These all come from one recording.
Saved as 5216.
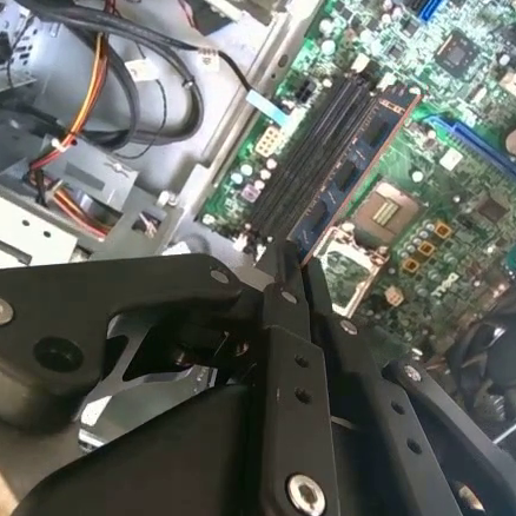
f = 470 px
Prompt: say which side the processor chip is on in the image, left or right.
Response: Right

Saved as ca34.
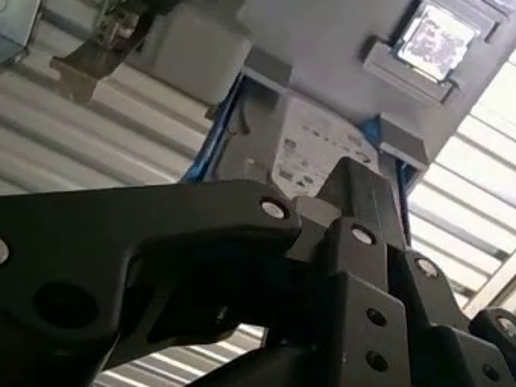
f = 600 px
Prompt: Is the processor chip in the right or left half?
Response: Right

